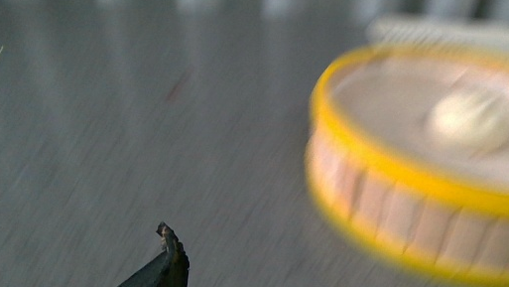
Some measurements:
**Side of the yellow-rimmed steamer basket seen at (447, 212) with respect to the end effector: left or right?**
right

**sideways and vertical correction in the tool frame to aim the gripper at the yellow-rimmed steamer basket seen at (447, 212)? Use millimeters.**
right: 58mm, then down: 45mm

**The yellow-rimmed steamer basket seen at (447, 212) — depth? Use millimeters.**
around 195mm

